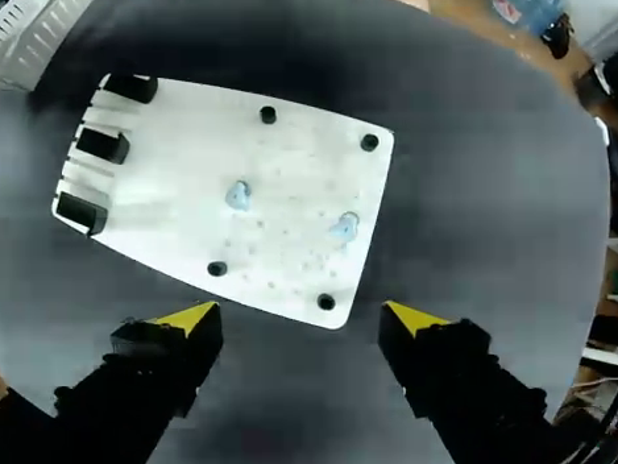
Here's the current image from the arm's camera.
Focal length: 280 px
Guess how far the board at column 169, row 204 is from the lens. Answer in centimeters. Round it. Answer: 20 centimeters
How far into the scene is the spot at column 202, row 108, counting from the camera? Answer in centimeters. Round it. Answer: 20 centimeters
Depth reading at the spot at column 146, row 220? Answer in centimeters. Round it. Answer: 20 centimeters
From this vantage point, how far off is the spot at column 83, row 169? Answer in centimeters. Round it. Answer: 20 centimeters
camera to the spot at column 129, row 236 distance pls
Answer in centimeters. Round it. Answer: 20 centimeters
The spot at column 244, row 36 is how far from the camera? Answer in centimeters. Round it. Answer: 22 centimeters
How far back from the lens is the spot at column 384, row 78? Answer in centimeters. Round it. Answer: 22 centimeters
